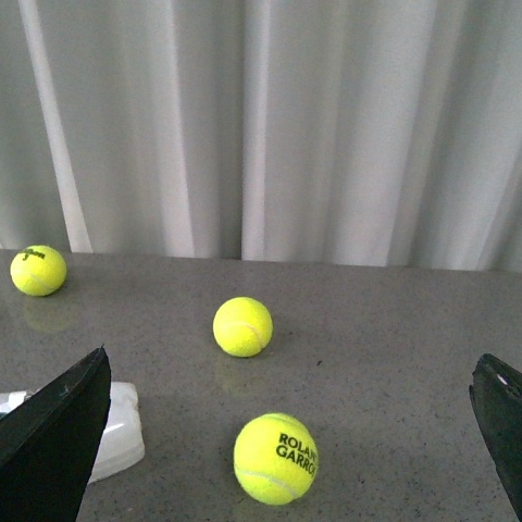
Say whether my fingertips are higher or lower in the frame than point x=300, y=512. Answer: higher
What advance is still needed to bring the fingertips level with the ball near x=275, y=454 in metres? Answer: approx. 0.134 m
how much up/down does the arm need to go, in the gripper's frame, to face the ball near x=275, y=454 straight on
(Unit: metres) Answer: 0.214 m down
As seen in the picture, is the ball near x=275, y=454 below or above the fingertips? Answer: below
